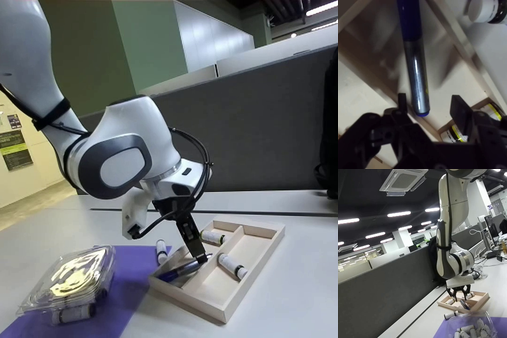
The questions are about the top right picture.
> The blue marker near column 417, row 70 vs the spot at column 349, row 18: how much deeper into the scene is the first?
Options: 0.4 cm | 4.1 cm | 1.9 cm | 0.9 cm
4.1 cm
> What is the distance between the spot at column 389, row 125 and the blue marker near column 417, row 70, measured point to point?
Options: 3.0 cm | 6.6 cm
6.6 cm
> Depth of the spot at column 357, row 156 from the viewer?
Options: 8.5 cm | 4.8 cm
8.5 cm
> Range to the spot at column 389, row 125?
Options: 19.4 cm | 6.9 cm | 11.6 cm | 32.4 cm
11.6 cm
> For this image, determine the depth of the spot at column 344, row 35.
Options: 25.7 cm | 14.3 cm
14.3 cm
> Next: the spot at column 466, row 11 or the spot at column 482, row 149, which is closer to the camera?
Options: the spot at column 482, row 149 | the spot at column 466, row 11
the spot at column 482, row 149
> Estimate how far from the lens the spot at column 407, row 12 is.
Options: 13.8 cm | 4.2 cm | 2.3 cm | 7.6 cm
13.8 cm
